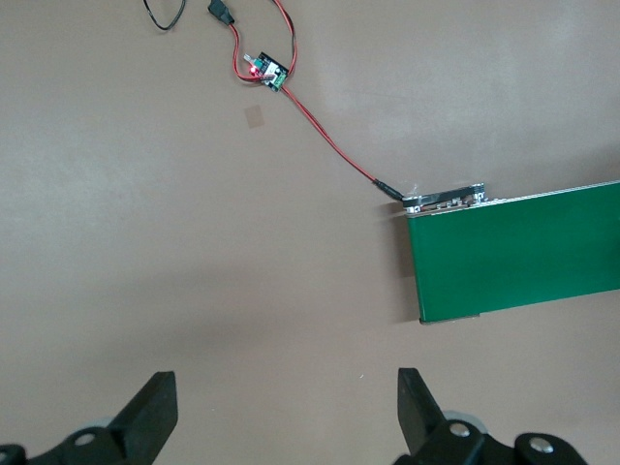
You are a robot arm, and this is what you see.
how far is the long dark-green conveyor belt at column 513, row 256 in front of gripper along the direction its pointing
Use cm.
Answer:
34.6 centimetres.
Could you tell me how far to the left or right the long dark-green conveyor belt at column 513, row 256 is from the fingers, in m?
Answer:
0.283 metres to the right, more or less.
